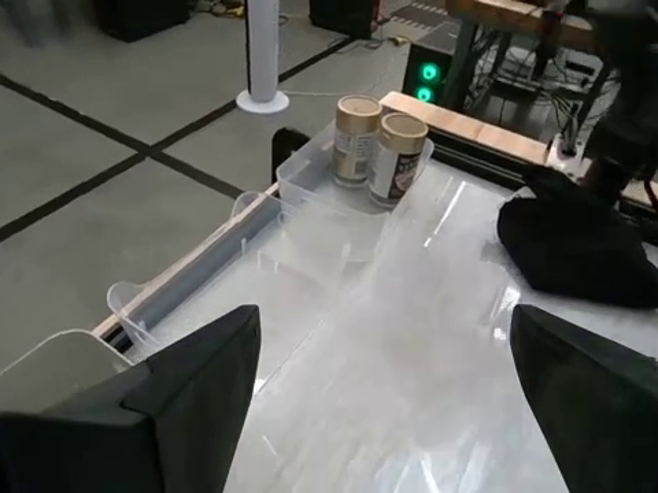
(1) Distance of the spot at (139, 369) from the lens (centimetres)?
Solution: 7.2cm
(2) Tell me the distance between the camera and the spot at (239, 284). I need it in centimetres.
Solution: 49.0cm
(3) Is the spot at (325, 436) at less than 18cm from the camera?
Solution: no
